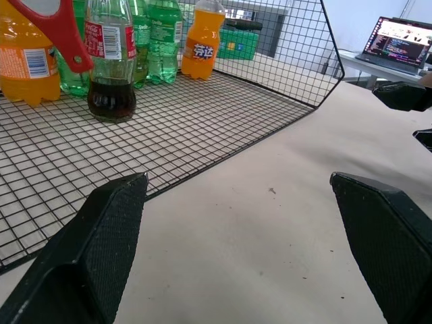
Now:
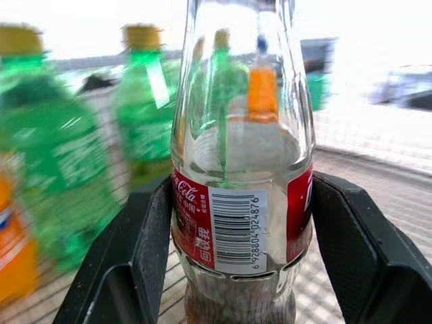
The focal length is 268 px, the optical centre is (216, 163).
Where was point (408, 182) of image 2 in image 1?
[282, 100]
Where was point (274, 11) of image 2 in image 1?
out of view
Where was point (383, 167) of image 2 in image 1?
[273, 93]
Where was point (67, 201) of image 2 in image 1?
hidden
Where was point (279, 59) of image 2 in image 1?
out of view
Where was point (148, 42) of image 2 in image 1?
out of view
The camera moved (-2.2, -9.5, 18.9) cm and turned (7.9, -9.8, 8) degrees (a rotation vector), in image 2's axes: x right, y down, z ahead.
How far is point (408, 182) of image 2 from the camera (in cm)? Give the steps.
Same point in image 1: (282, 100)
Lens distortion: small
Corrected for the turn = (282, 100) rotated by (-7.9, 9.8, -8) degrees = (323, 124)
Disparity in x = 323 − 408 = -85 px
Pixels from centre = 323 − 216 = 107 px
Depth = (focal length × move right − pixels from centre × move ahead) / disparity = (268 × (-2.2) − 107 × 18.9) / (-85) = (-589.6 − 2022.3) / (-85) = -2611.9 / (-85) = 30.7 cm
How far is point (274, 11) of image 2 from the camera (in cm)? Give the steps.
Same point in image 1: out of view, so can't triangulate
Depth by eye ≈ 7.3 cm
